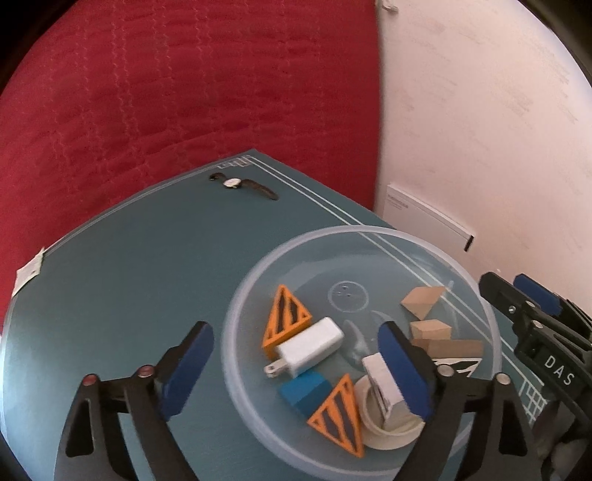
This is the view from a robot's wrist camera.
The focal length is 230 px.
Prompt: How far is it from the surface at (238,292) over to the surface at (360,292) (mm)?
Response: around 112 mm

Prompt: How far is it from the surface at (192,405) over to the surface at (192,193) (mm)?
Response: around 359 mm

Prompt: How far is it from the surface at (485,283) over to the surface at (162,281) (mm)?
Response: around 309 mm

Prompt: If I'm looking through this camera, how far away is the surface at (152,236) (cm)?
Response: around 29.4 cm

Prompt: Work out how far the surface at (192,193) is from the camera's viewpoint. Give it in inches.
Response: around 15.0 in

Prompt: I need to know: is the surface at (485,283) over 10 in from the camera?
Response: no

